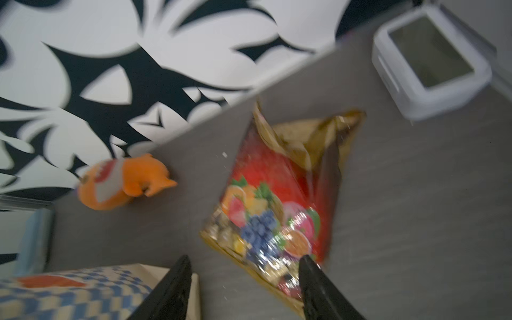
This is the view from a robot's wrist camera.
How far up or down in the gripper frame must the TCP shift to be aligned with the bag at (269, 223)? down 0.073 m
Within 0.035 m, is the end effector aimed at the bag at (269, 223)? no
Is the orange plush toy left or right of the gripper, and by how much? left 0.269 m
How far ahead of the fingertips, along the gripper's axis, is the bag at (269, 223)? 0.101 m
